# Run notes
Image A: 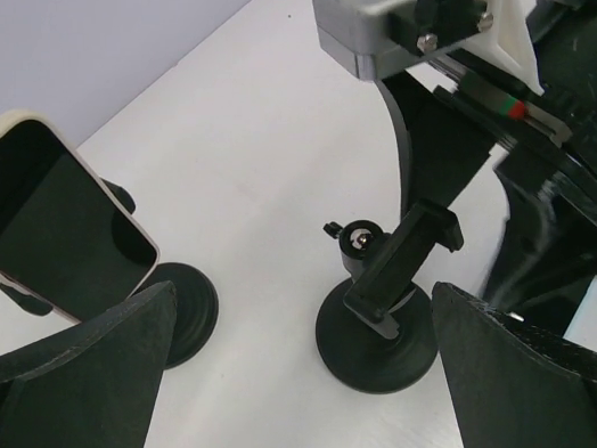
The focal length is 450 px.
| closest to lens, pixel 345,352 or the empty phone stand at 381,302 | empty phone stand at 381,302 |
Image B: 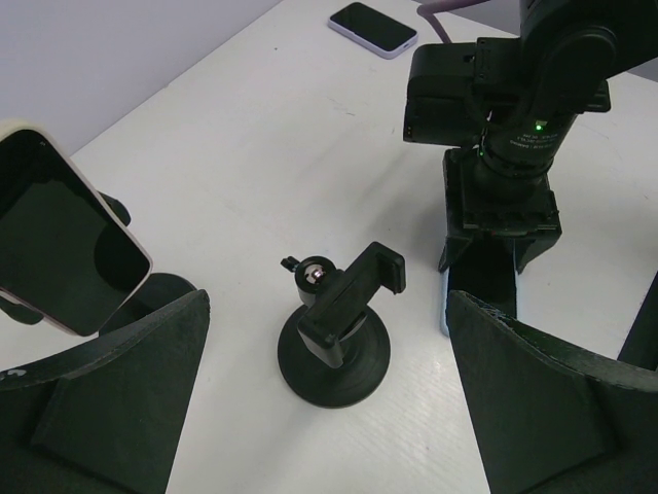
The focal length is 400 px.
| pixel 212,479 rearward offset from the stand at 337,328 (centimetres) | 13 |
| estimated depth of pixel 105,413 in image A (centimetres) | 10 |
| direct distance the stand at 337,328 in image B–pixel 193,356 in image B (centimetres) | 11 |
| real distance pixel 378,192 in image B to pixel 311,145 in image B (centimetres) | 12 |
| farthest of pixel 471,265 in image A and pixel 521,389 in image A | pixel 471,265 in image A |
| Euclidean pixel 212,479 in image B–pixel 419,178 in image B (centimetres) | 40 |
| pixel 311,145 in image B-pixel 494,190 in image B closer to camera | pixel 494,190 in image B |
